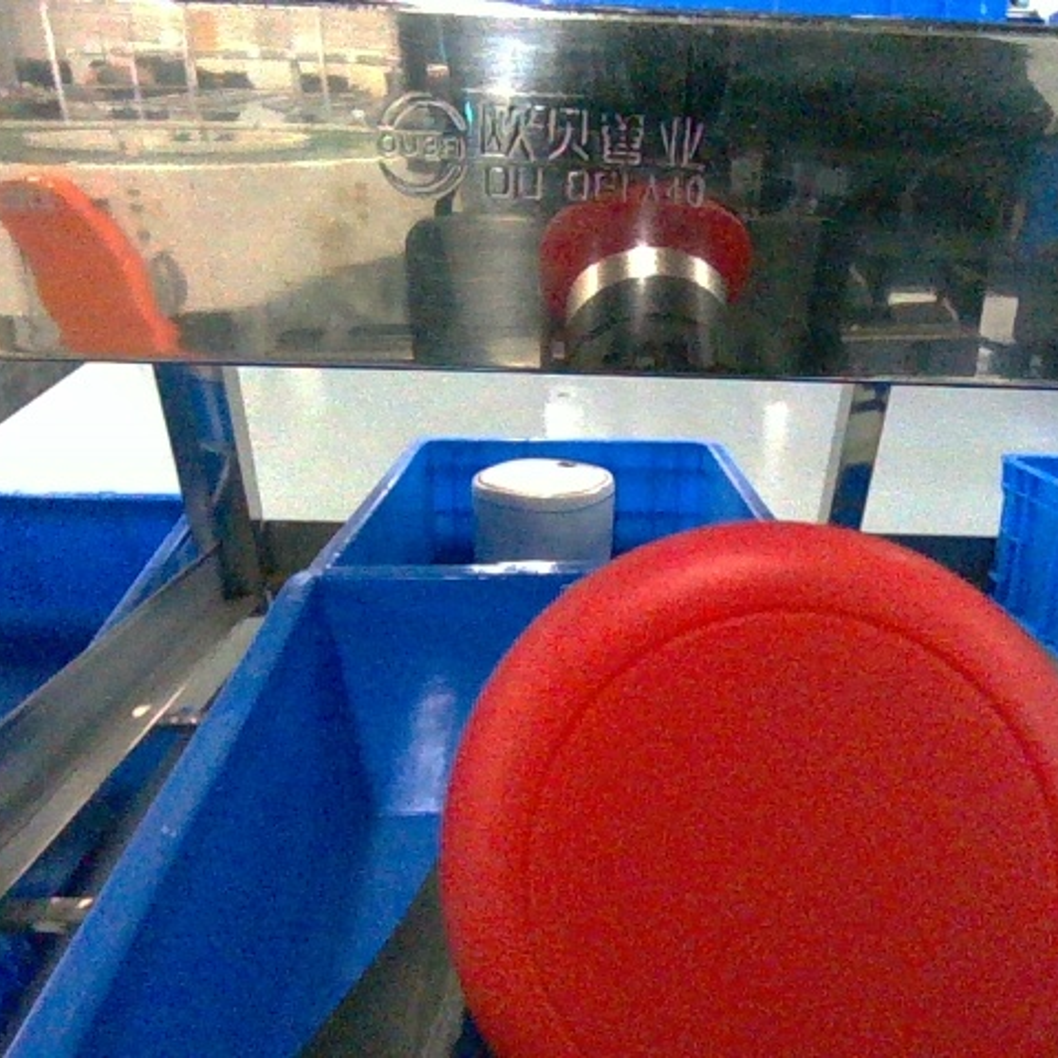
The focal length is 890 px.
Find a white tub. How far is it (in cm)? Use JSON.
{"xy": [543, 514], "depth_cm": 83.4}
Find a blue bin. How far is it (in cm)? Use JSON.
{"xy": [353, 730], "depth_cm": 55.6}
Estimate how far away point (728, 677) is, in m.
0.06
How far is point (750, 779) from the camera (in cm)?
6.2
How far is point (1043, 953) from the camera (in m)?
0.06
